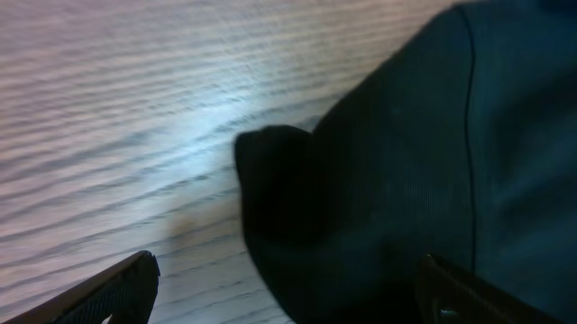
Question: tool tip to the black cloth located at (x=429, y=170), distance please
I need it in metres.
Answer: 0.088m.

